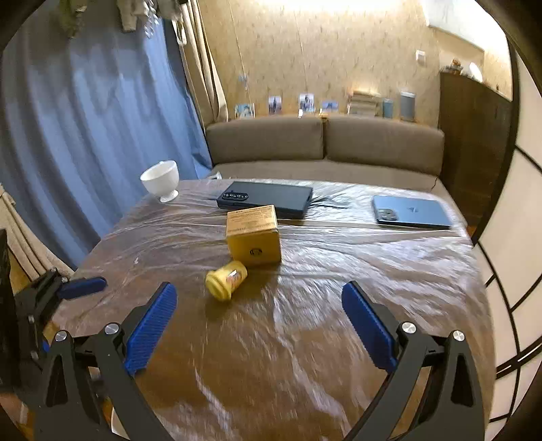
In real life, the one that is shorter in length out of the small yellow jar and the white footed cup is the small yellow jar.
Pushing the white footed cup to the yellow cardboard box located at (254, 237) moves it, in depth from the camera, closer
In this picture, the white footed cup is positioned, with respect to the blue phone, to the left.
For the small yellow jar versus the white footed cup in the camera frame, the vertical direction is down.
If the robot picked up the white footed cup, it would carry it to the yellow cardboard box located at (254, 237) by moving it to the right in the frame.
